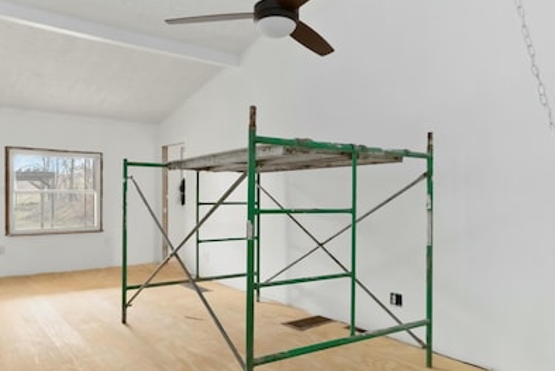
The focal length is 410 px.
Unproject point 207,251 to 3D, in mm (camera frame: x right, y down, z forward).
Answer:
(-942, 886, 5314)

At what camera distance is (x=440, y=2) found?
2986 mm

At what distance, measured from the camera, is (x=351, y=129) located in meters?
3.54

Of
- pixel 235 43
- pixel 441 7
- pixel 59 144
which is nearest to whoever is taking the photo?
pixel 441 7

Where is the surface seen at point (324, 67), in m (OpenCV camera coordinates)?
(0.39, -1.02, 3.78)

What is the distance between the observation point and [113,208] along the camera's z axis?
609 centimetres

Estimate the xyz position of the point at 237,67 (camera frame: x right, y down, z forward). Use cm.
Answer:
(-49, -135, 486)

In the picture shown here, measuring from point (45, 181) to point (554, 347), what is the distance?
591cm

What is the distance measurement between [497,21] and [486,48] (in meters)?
0.15

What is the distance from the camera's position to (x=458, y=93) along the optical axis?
113 inches

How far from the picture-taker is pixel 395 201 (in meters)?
3.20

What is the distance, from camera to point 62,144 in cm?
568

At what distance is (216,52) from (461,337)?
3685 mm

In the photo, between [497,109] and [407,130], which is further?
[407,130]

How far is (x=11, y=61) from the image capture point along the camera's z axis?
4211 mm

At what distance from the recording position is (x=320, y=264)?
148 inches

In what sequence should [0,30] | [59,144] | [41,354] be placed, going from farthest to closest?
[59,144], [0,30], [41,354]

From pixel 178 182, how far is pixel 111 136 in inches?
49.5

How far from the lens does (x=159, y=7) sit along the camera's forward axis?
3.77 m

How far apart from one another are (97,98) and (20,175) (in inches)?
62.2

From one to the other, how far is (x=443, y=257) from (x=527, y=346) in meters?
0.68

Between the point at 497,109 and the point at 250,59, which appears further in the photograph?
the point at 250,59
